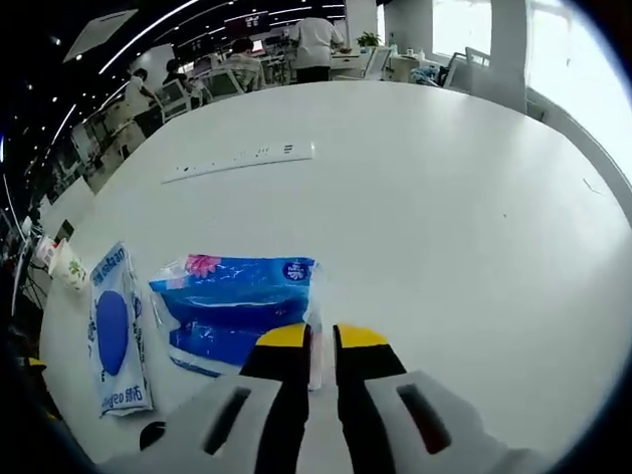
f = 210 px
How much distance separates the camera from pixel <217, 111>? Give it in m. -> 0.718 m
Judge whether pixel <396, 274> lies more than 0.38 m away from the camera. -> no
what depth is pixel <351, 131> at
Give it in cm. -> 42.4 cm
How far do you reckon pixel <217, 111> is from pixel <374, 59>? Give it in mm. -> 1488 mm
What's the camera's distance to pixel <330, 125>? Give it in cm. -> 45.2 cm
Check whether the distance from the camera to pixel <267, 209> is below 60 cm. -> yes
